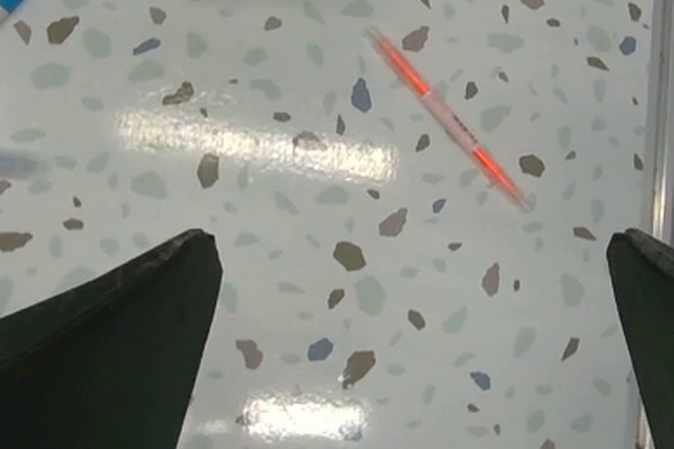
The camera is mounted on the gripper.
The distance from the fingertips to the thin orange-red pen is 29.3 centimetres.
